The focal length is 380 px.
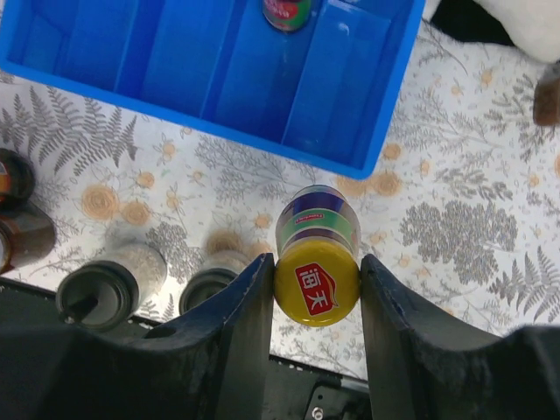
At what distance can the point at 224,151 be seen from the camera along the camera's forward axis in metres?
0.441

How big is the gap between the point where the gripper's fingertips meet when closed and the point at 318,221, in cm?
1.8

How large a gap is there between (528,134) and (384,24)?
0.223m

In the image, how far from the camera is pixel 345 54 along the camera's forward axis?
1.398 feet

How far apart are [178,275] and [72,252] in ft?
0.392

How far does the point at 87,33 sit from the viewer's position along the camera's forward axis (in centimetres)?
42.4

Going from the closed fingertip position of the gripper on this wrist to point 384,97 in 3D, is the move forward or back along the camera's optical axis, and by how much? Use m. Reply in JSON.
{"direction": "forward", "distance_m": 0.204}

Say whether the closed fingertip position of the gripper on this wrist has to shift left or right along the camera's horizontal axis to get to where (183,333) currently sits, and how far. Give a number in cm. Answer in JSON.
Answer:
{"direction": "left", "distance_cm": 3.3}

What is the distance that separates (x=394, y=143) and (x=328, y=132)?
0.081 meters

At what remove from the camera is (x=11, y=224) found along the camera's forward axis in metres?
0.389

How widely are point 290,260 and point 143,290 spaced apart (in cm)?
28.3

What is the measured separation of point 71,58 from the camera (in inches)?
16.77

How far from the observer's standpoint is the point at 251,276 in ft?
0.378

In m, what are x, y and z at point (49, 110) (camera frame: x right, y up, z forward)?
(-0.249, 0.108, 0.437)

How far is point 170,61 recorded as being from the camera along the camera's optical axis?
42.6cm

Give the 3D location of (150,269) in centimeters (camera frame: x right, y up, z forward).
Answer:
(-13.4, -6.2, 40.9)

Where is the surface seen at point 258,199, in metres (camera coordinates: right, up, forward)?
(-0.024, 0.013, 0.447)

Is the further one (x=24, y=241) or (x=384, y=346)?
(x=24, y=241)

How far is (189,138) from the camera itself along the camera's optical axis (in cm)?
44.0

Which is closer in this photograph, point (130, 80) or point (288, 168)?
point (130, 80)

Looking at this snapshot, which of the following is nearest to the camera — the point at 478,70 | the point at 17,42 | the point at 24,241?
the point at 17,42

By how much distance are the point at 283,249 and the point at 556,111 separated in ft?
1.370

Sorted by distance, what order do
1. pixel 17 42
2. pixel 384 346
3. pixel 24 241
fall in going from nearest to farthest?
pixel 384 346 < pixel 17 42 < pixel 24 241

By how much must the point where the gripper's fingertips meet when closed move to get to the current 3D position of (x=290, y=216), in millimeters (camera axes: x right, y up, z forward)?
(-10, 17, 29)

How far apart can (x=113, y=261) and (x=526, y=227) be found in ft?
1.562

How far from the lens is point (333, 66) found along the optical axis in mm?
427

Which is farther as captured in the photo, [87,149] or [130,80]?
[87,149]
